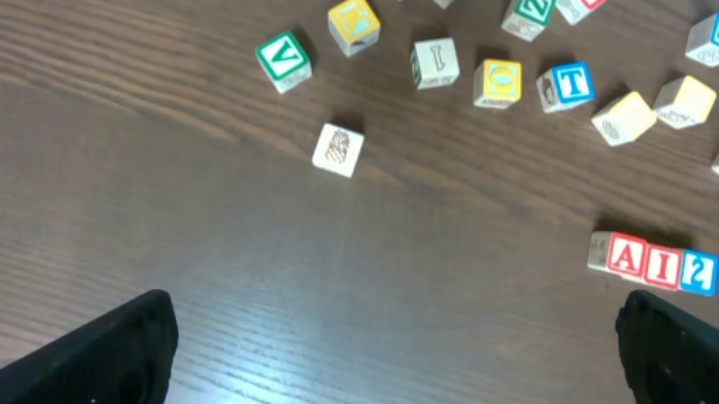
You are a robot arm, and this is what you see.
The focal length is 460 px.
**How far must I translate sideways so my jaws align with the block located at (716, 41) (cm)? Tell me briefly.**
Approximately 26.9 cm right.

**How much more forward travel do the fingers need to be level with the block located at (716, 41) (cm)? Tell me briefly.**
31.3 cm.

